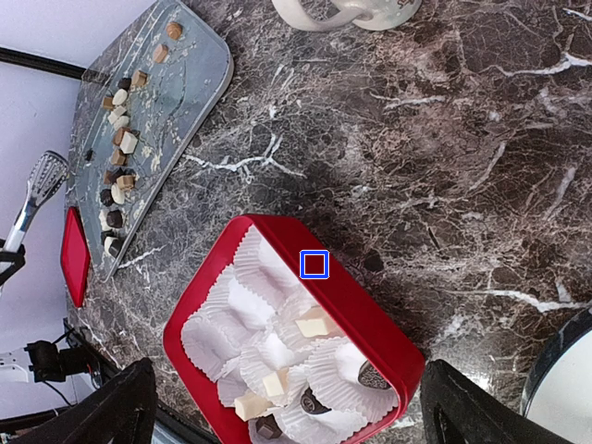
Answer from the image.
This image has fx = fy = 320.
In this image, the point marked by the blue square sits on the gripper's right.
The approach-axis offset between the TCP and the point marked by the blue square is 12.4 cm.
